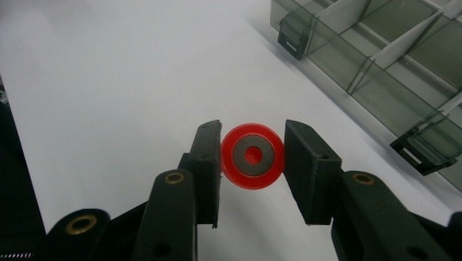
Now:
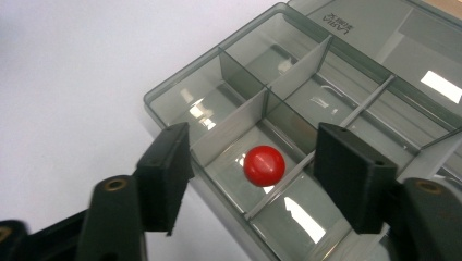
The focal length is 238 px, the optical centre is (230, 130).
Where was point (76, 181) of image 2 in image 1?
[196, 61]
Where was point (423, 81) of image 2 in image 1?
out of view
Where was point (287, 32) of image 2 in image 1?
out of view
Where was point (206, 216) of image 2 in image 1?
[311, 90]
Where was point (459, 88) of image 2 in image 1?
out of view
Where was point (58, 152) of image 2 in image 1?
[178, 41]
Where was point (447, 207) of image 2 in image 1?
on the gripper
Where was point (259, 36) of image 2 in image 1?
out of view
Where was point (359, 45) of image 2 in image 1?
out of view
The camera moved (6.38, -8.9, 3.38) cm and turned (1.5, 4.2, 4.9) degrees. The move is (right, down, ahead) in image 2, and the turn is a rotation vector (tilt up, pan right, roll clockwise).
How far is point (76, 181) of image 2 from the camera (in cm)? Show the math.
Same point in image 1: (196, 61)
Lens distortion: small
Without the rotation = (196, 61) rotated by (-1.5, -4.2, -4.9) degrees = (173, 71)
Shift in y = 71 − 181 = -110 px
Pixels from centre = 71 − 130 = -59 px
Depth = (focal length × move down − pixels from centre × move ahead) / shift = (238 × (-8.9) − (-59) × 3.38) / (-110) = (-2118.2 − (-199.42)) / (-110) = -1918.78 / (-110) = 17.4 cm
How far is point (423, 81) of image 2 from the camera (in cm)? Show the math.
Same point in image 1: out of view, so can't triangulate
Depth by eye ≈ 19.2 cm
